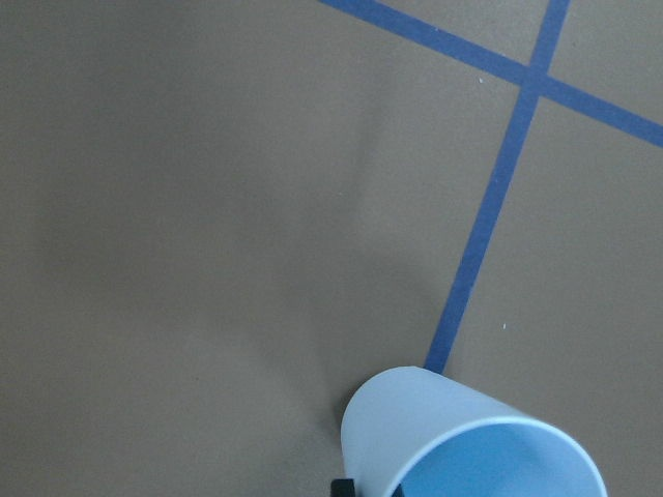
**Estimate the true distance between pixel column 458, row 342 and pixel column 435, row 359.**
It comes to 1.3 cm.

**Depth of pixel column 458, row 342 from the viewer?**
That's 22.3 cm.

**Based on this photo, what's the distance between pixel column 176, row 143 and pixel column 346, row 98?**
Estimated: 7.5 cm.

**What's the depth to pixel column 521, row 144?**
Roughly 22.3 cm from the viewpoint.

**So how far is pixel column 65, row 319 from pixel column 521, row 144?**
Roughly 21.4 cm in a straight line.

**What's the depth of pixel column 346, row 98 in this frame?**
Pixel column 346, row 98 sits about 21.1 cm away.

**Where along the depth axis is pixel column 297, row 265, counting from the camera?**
Around 21.1 cm.

